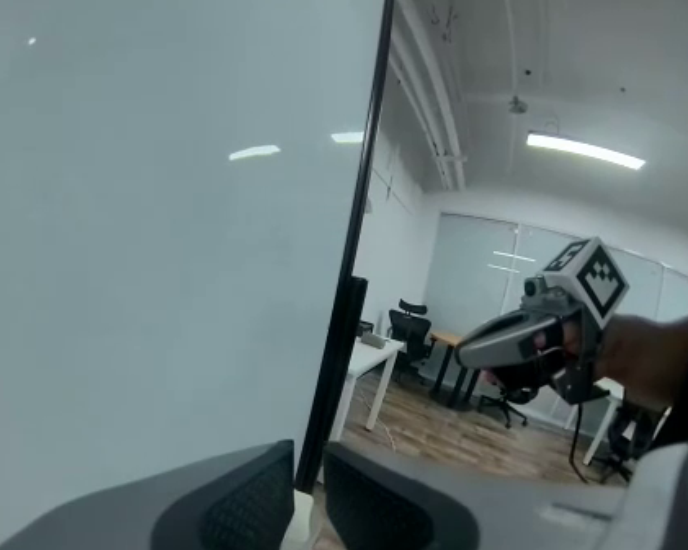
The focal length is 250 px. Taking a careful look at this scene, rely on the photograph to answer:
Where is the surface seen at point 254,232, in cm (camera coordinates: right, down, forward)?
(-4.9, -2.5, 13.3)

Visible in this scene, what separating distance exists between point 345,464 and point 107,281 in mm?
119

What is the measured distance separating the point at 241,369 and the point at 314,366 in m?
0.10

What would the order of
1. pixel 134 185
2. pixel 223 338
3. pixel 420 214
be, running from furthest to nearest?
pixel 420 214, pixel 223 338, pixel 134 185

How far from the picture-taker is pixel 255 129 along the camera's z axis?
12.2 cm

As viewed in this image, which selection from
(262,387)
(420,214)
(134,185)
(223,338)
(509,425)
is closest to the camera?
(134,185)

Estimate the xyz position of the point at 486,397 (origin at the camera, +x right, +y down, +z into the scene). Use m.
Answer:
(1.898, 1.490, 2.804)

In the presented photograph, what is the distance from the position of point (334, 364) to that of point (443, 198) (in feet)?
12.55

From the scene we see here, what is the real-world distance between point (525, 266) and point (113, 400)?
387.0cm

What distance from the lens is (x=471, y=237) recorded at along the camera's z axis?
11.010 ft

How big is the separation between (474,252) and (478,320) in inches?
35.96

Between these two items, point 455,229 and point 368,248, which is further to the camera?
point 455,229

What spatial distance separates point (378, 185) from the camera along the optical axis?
93.78 inches

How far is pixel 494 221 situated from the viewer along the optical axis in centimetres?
327.4

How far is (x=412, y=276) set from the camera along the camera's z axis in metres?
3.45

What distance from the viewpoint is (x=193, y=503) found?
0.04m

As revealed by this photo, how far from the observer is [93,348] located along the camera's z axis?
0.204ft

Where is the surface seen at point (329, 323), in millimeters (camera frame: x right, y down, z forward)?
(-13, 46, 230)

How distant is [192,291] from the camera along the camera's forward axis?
0.10 m

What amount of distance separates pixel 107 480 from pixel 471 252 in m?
3.77

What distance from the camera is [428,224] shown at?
359.6 centimetres

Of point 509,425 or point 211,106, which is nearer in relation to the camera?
point 211,106

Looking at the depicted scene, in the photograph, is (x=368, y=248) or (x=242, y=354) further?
(x=368, y=248)
